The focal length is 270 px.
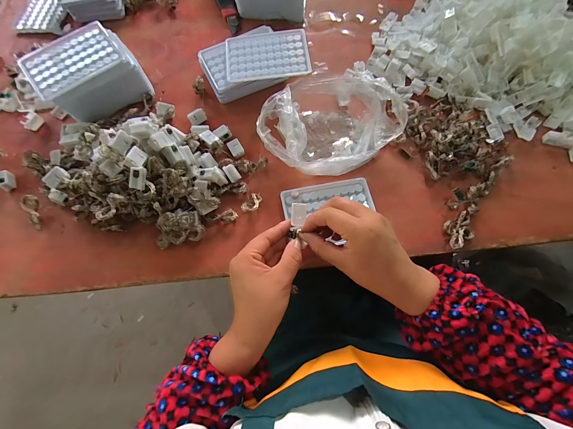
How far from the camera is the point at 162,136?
35.0 cm

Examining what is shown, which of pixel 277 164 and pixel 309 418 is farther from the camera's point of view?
pixel 277 164

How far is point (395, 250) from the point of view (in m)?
0.270

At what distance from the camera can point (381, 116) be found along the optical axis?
41.0 centimetres

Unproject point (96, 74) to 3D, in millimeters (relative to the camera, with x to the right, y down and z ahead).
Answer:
(-276, -203, 386)

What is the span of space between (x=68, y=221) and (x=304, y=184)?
35.1 centimetres

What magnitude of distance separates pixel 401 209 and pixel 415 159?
0.300 ft

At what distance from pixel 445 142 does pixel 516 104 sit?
0.182 m

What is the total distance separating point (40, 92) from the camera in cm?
37.4

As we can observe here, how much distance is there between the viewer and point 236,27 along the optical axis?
1.672 feet

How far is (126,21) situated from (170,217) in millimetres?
446

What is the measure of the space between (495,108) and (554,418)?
17.04 inches

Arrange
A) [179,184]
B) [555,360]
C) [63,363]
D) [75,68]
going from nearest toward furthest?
[555,360] → [179,184] → [75,68] → [63,363]

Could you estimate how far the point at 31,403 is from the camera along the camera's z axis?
29.17 inches

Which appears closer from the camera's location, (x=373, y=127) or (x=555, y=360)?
(x=555, y=360)

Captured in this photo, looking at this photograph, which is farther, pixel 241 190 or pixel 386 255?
pixel 241 190

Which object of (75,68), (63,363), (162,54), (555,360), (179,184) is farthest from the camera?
(63,363)

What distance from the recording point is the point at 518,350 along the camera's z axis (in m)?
0.242

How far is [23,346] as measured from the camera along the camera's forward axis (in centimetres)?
78.4

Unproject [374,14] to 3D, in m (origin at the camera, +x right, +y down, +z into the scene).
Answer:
(0.177, -0.400, 0.533)

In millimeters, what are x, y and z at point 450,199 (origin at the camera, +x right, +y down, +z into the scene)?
(247, -22, 400)

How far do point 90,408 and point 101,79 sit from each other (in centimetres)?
86.3

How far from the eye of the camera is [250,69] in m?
0.412
